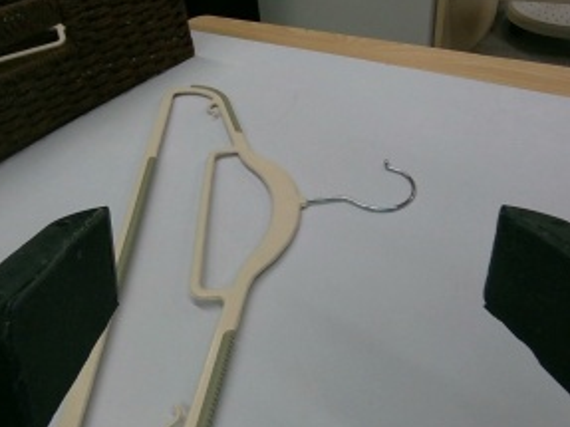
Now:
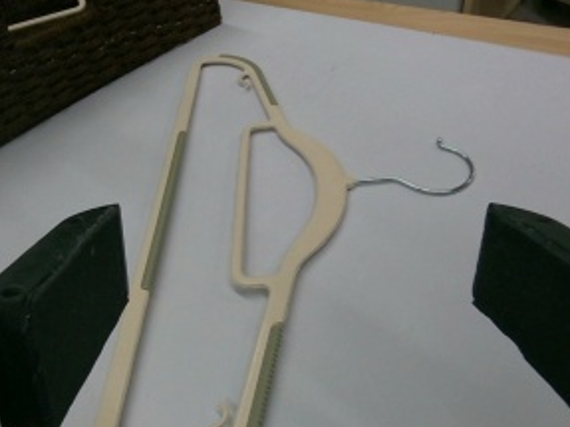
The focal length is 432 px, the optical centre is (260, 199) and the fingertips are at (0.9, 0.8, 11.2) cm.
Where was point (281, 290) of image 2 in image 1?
[234, 301]
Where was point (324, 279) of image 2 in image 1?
[276, 289]
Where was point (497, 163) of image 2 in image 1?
[442, 182]
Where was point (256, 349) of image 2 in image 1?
[209, 355]
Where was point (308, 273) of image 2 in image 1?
[261, 285]
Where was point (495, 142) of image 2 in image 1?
[437, 162]
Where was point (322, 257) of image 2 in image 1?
[275, 270]
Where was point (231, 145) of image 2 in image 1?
[197, 170]
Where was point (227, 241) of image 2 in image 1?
[188, 257]
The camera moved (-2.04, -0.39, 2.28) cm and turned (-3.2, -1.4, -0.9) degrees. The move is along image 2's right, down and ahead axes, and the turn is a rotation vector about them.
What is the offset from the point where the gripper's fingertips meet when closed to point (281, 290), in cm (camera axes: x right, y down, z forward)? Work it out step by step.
Match in image 1: (234, 301)
Lens distortion: small
Corrected for the turn = (234, 301) rotated by (3.2, 1.4, 0.9) degrees = (243, 275)
Shift in x = 243 - 281 = -38 px
Pixels from centre = 243 - 260 = -17 px
Depth = (focal length * move right - pixels from centre * move ahead) / shift = (432 * (-2.04) - (-17) * 2.28) / (-38) = (-881.28 - (-38.76)) / (-38) = -842.52 / (-38) = 22.2 cm
Right of the camera = (x - centre x) * depth / focal length = (281 - 260) * 22.2 / 432 = 1.1 cm
Down from the camera = (y - centre y) * depth / focal length = (290 - 199) * 22.2 / 432 = 4.7 cm
Offset = (right, down, depth) - fingertips = (1.1, 4.7, 22.2) - (0.9, 0.8, 11.2) = (0.2, 3.9, 11.0) cm
Between the fingers? no
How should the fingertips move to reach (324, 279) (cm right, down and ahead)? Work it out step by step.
Match in image 1: (276, 289)
Lens distortion: small
Corrected for the turn = (276, 289) rotated by (3.2, 1.4, 0.9) degrees = (285, 264)
Shift in x = 285 - 324 = -39 px
Pixels from centre = 285 - 260 = 25 px
Depth = (focal length * move right - pixels from centre * move ahead) / shift = (432 * (-2.04) - 25 * 2.28) / (-39) = (-881.28 - 57) / (-39) = -938.28 / (-39) = 24.1 cm
Right of the camera = (x - centre x) * depth / focal length = (324 - 260) * 24.1 / 432 = 3.6 cm
Down from the camera = (y - centre y) * depth / focal length = (279 - 199) * 24.1 / 432 = 4.5 cm
Offset = (right, down, depth) - fingertips = (3.6, 4.5, 24.1) - (0.9, 0.8, 11.2) = (2.7, 3.7, 12.9) cm
Between the fingers? no
